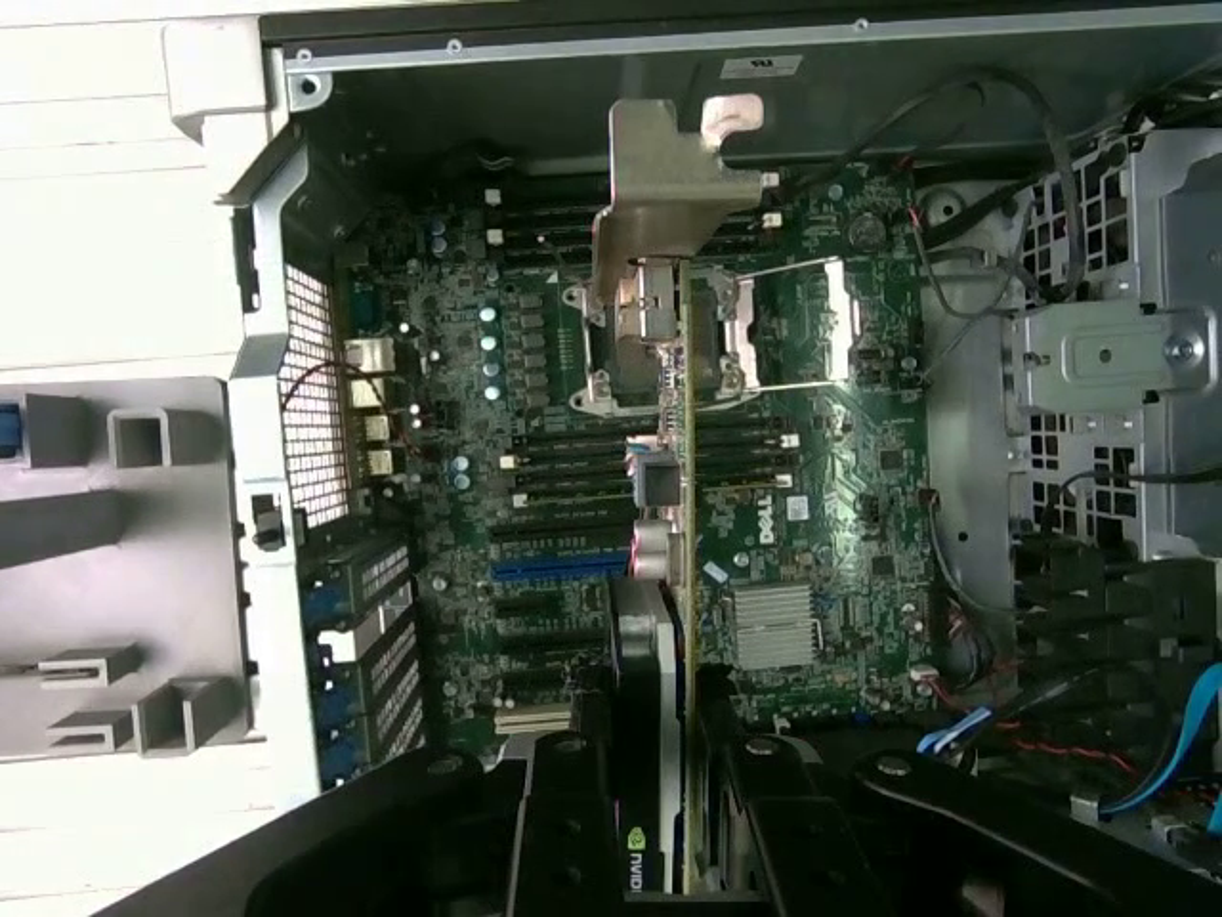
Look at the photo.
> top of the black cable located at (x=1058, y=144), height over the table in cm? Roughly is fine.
11cm
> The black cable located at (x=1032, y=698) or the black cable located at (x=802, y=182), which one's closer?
the black cable located at (x=1032, y=698)
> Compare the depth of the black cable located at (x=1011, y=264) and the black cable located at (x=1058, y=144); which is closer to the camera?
the black cable located at (x=1058, y=144)
